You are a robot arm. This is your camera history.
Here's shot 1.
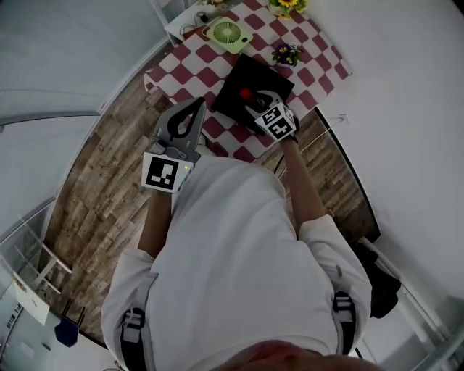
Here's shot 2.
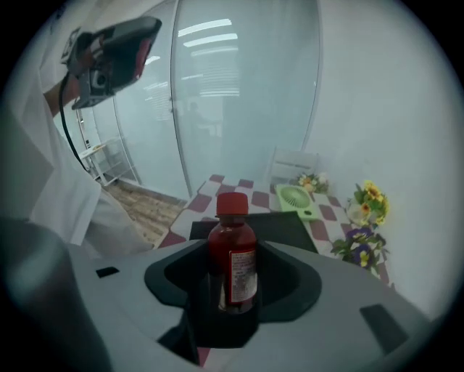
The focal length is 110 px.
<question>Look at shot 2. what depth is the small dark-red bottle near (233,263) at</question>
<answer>76 millimeters</answer>
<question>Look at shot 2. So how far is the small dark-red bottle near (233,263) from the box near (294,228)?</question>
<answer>207 millimeters</answer>
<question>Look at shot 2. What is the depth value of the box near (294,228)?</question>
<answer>224 millimeters</answer>
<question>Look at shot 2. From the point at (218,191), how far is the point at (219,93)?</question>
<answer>688 millimeters</answer>
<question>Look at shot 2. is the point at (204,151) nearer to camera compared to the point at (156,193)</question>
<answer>yes</answer>
